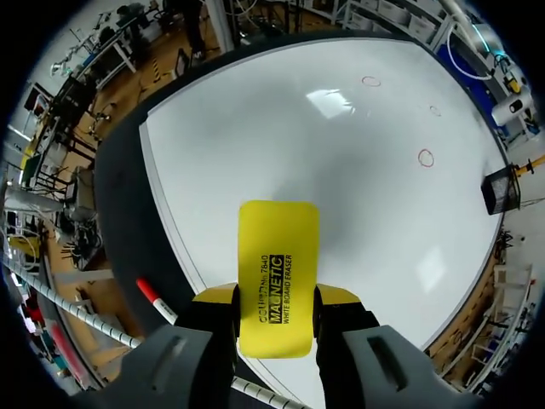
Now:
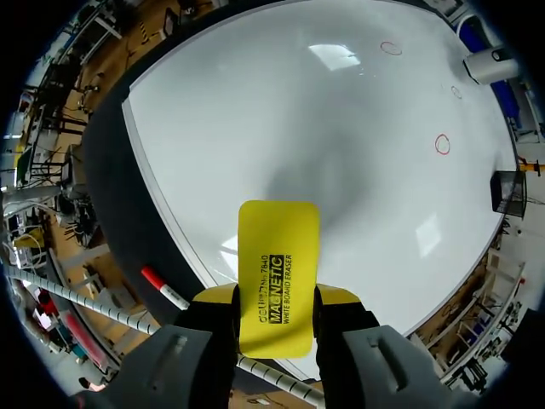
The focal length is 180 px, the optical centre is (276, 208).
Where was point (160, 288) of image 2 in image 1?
[153, 301]
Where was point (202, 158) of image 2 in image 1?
[208, 177]
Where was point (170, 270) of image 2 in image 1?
[166, 284]
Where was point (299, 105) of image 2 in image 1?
[293, 133]
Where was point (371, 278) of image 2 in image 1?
[372, 290]
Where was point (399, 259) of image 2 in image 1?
[398, 269]
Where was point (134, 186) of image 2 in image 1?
[142, 199]
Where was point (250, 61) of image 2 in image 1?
[253, 98]
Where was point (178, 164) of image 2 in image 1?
[186, 180]
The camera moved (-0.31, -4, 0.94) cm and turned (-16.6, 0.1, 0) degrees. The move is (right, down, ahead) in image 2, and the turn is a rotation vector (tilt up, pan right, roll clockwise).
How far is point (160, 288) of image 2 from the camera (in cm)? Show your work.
In image 1: (153, 301)
Lens distortion: too large to triangulate
Depth ≈ 18.7 cm
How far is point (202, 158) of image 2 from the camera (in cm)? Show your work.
In image 1: (208, 177)
Lens distortion: too large to triangulate
Depth ≈ 16.9 cm
